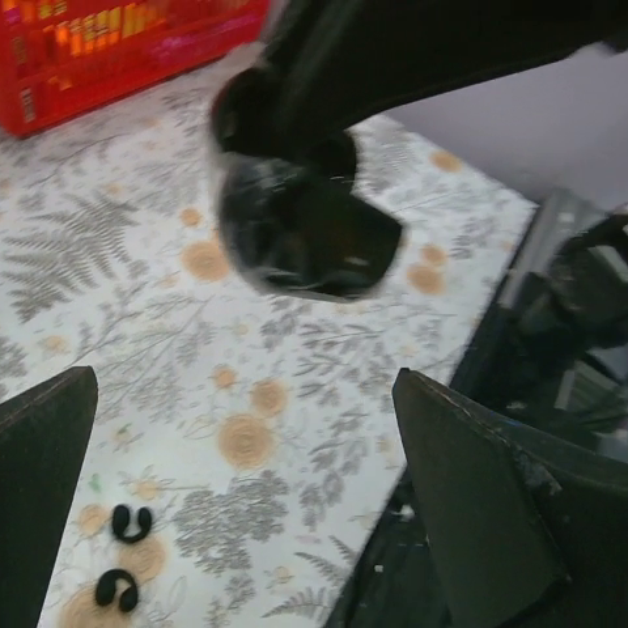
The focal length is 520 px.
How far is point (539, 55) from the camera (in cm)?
12.3
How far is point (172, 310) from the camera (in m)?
0.428
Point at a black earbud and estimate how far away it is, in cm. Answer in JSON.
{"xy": [107, 582], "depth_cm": 30.0}
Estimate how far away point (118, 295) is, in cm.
42.6
